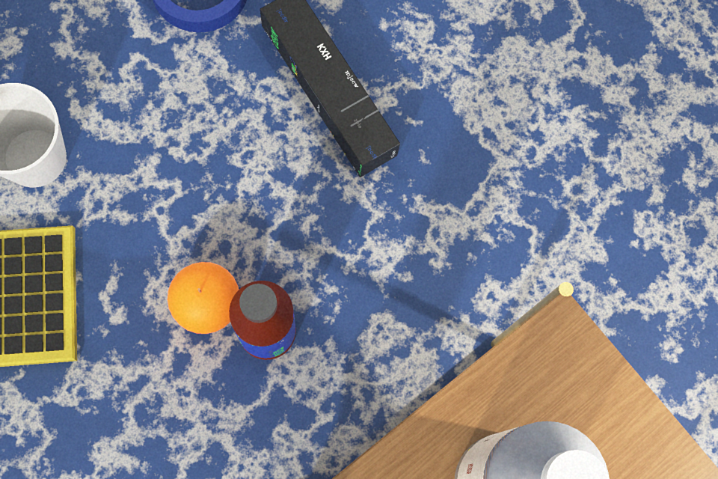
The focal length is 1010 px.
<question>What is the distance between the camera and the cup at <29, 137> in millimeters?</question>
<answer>1003 mm</answer>
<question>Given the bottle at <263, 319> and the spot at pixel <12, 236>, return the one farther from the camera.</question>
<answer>the spot at pixel <12, 236></answer>
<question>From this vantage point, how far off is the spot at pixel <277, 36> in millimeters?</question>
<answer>1002 mm</answer>
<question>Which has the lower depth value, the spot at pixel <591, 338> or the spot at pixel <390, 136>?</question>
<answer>the spot at pixel <591, 338></answer>
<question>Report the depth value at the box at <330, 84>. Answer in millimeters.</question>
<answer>991 mm</answer>
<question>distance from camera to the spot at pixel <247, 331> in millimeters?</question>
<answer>846 mm</answer>
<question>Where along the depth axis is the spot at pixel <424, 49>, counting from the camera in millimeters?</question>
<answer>1048 mm</answer>
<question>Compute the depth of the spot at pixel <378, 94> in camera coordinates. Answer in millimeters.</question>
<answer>1034 mm</answer>
